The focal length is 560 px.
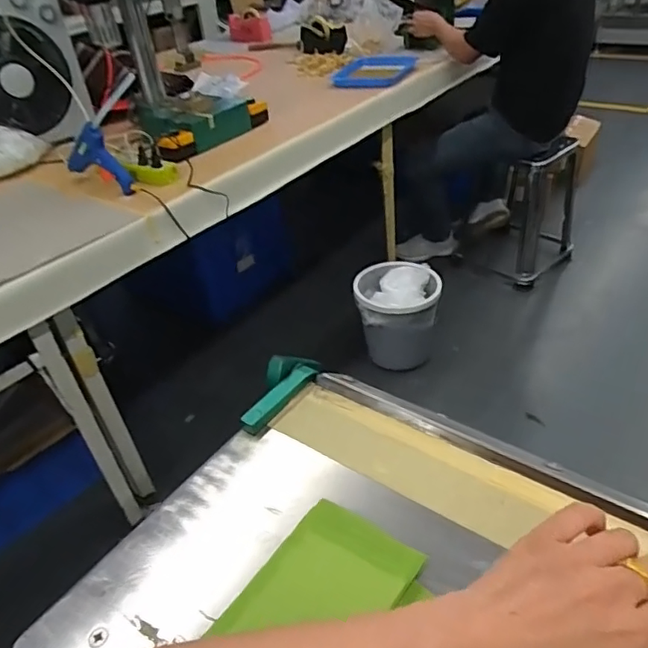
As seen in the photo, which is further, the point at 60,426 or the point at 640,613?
the point at 60,426

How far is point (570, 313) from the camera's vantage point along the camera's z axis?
227.7 centimetres

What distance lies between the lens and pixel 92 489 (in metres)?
1.600

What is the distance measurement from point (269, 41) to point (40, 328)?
6.375 feet

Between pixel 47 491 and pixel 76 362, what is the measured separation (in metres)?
0.518

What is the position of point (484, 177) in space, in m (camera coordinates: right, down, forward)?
(0.650, -0.590, 2.287)

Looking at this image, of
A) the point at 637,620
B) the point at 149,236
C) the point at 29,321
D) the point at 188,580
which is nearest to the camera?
the point at 637,620

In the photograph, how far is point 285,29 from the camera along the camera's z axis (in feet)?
8.541

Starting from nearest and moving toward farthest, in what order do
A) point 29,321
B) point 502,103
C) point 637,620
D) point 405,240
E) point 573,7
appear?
point 637,620 < point 29,321 < point 573,7 < point 502,103 < point 405,240

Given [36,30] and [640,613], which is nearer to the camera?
[640,613]

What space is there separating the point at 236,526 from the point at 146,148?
1.069 m

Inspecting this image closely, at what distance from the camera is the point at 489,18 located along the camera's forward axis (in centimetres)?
183.7

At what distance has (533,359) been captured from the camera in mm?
2012

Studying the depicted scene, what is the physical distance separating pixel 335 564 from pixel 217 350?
1.494 m

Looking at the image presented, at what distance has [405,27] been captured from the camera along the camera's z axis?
2122 mm

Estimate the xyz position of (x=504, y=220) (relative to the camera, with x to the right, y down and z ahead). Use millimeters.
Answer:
(753, -428, 2344)

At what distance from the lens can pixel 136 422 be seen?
163.4 cm

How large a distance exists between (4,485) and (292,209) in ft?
4.534

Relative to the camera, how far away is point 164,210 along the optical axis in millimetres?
1178

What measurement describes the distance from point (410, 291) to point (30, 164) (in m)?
1.119

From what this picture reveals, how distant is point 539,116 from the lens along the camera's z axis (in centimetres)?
204.9

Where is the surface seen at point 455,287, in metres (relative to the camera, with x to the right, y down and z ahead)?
(0.458, -0.124, 1.944)

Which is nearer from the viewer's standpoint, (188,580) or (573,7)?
(188,580)
